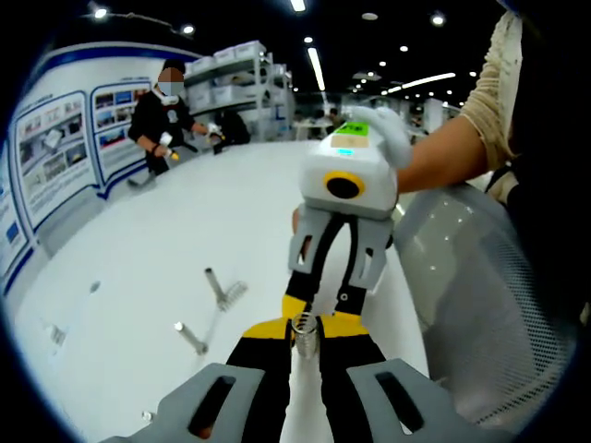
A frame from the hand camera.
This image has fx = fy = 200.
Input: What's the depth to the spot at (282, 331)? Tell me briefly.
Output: 89 millimetres from the camera.
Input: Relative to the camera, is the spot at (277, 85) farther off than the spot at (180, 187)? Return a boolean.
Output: true
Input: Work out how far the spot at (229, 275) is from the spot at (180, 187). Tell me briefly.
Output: They're about 608 millimetres apart.
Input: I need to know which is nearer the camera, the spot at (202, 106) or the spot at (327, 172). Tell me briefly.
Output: The spot at (327, 172), I think.
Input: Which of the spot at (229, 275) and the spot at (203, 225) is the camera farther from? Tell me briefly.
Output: The spot at (203, 225) is the farther one.
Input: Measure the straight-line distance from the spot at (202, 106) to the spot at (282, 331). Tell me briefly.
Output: Around 2812 millimetres, point to point.
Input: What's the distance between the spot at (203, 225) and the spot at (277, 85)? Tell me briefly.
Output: Best guess: 3274 millimetres.
